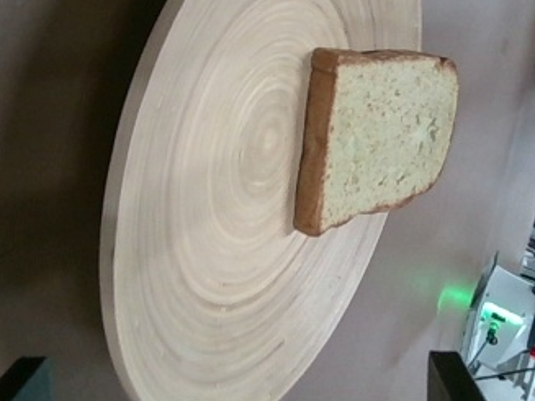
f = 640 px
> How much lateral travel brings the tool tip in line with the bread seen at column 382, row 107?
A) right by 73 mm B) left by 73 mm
A
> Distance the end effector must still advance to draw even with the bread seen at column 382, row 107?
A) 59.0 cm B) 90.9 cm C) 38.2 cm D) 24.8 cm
D
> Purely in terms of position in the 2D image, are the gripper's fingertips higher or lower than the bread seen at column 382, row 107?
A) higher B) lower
B
